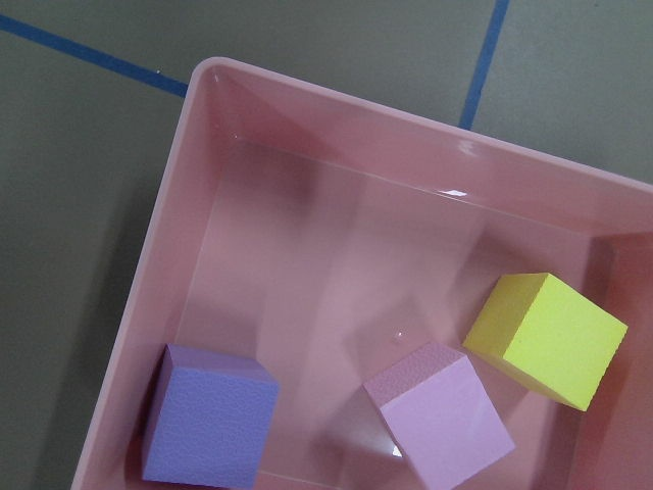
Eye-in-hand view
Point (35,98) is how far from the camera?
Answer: 32.9 cm
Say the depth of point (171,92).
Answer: 33.8 cm
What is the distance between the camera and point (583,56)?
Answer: 36.9 cm
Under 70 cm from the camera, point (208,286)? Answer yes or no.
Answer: yes
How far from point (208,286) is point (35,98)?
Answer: 17.9 cm
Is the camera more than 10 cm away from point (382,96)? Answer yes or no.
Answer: yes
